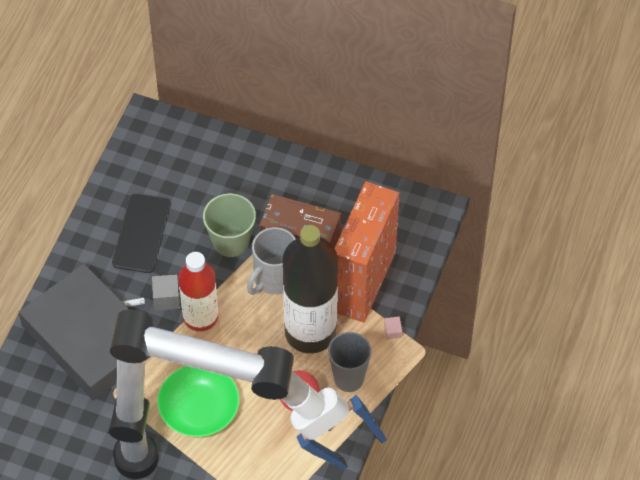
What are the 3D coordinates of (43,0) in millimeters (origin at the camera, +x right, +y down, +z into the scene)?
(-647, -560, 4829)

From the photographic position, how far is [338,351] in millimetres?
3386

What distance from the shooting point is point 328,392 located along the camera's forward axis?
3.085 m

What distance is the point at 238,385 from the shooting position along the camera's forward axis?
3.417m

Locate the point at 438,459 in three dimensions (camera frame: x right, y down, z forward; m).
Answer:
(0.242, 0.448, 4.209)

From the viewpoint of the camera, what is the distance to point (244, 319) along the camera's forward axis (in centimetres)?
348.3

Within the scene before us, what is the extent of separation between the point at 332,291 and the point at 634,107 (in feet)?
5.165

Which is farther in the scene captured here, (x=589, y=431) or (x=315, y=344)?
(x=589, y=431)

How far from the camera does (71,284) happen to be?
346.0cm

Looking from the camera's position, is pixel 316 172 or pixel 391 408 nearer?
pixel 316 172

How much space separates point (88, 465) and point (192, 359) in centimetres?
45.6

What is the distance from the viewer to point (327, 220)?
3.499 metres

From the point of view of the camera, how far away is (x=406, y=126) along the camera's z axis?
3.705 m

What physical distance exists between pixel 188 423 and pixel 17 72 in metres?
1.580

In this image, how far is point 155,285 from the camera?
11.382 feet

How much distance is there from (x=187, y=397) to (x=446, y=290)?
0.881m

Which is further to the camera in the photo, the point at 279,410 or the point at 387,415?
the point at 387,415

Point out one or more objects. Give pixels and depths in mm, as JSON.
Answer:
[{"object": "phone", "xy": [141, 233], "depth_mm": 3563}, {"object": "cup", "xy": [349, 360], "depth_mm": 3418}]
